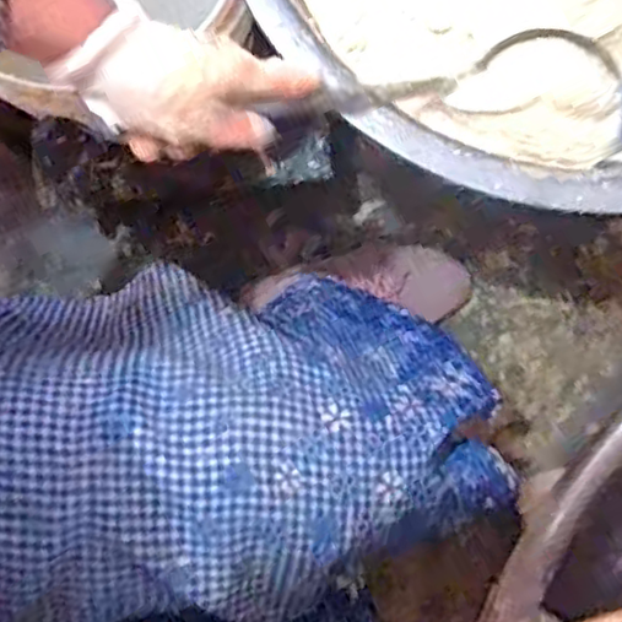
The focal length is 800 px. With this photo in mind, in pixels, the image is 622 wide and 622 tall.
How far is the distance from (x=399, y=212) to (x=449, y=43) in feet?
1.01

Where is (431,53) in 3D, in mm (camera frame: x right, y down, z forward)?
(97, -207, 616)

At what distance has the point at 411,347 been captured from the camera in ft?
1.84

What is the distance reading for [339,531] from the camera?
43.8 cm

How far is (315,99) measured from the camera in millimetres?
492

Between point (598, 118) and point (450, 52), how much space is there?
12.9cm

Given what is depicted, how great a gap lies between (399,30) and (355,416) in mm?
336

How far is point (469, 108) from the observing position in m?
0.56

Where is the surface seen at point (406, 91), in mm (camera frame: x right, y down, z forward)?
(66, -151, 532)

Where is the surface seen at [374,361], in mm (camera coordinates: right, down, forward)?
(40, 28, 512)

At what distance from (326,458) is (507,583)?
0.10m

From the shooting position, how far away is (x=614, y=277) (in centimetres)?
91.7

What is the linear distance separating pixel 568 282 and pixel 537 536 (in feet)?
1.84

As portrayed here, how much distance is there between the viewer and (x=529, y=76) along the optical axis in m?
0.56

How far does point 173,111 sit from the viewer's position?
0.40m

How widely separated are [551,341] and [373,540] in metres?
0.54

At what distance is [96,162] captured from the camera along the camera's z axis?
2.545ft

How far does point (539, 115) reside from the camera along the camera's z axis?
0.56 m
